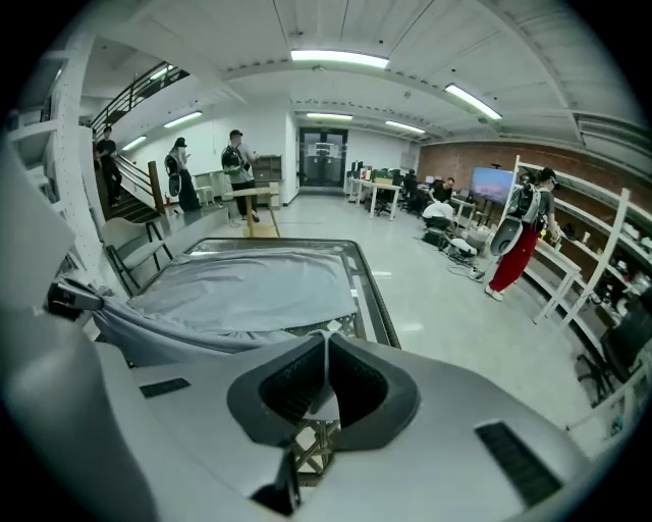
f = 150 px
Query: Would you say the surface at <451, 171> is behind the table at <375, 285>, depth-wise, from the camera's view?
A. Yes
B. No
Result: A
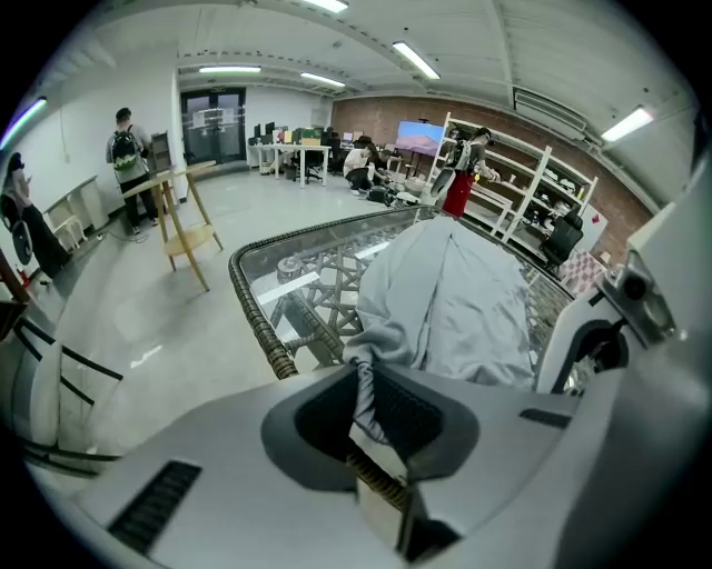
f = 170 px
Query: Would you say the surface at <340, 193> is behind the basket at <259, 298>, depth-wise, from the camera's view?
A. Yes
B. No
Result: A
